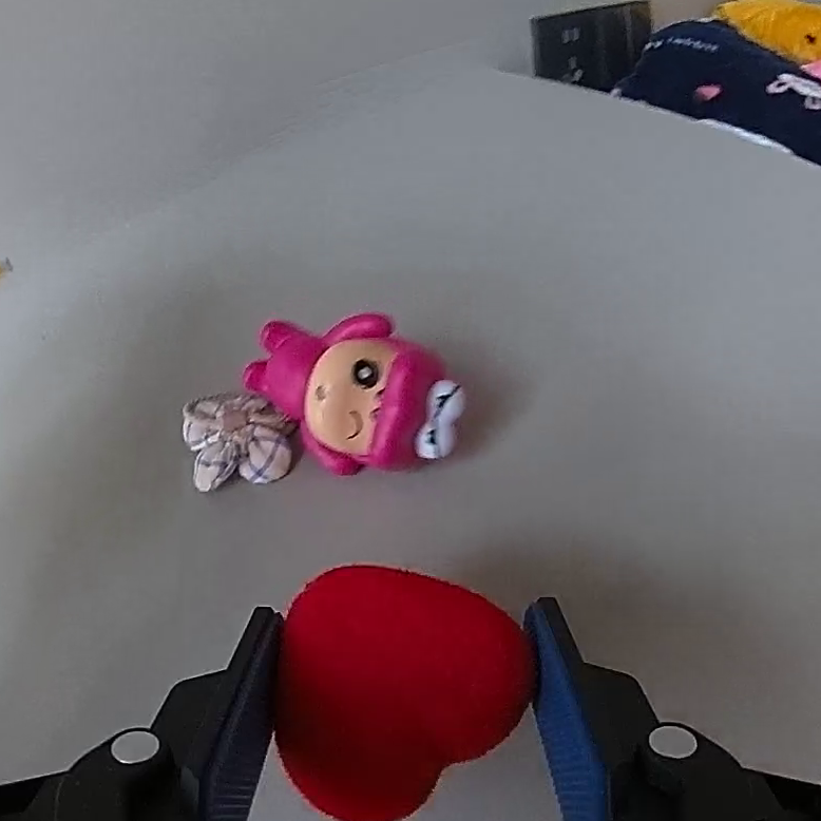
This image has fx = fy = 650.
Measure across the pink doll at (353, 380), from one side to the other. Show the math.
True size ~ 4.4 cm
Edges: (348, 317), (362, 470)
Size in the image = sqrt((362 - 348)**2 + (470 - 317)**2) = 154 px
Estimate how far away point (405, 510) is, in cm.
18.1
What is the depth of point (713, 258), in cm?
24.0
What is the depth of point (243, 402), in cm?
20.4
